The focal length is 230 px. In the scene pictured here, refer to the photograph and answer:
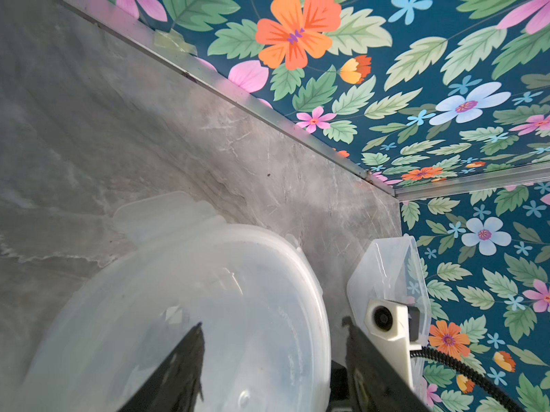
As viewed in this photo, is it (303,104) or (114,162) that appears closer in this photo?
(114,162)

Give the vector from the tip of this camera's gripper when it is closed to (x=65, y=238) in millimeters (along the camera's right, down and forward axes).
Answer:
(-118, -34, 35)

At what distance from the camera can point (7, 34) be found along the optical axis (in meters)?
0.124

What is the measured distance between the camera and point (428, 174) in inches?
21.78

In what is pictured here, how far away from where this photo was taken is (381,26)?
211 millimetres

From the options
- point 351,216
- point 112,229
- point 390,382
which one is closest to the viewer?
point 390,382

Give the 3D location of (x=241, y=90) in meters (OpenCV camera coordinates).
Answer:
(-0.035, -0.111, 0.238)

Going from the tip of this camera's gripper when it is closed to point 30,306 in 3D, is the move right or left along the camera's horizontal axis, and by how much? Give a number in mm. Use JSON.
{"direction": "left", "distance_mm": 125}

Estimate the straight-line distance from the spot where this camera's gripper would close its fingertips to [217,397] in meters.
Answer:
0.066

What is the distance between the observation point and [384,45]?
0.750ft

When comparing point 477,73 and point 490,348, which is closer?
point 477,73

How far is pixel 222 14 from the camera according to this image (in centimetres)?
19.9

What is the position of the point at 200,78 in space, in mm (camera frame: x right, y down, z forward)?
(-65, -106, 206)

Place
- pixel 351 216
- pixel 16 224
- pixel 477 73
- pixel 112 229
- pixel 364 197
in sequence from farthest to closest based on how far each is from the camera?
pixel 364 197
pixel 351 216
pixel 477 73
pixel 112 229
pixel 16 224

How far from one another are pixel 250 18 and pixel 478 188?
0.653 metres

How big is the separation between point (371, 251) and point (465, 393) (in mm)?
476

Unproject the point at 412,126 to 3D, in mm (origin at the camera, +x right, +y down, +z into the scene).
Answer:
(218, -118, 360)

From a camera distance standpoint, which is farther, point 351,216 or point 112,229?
point 351,216

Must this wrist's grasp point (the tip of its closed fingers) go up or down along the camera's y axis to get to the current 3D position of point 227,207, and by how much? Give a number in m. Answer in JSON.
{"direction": "up", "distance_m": 0.049}

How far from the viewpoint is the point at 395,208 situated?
547 mm

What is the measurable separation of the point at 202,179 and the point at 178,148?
0.095 ft

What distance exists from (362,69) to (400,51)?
0.126 ft

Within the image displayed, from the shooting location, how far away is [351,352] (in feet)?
0.280

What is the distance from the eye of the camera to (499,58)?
244mm

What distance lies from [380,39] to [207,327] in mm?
274

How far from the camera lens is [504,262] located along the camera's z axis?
1.736ft

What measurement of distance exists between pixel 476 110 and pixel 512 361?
545 mm
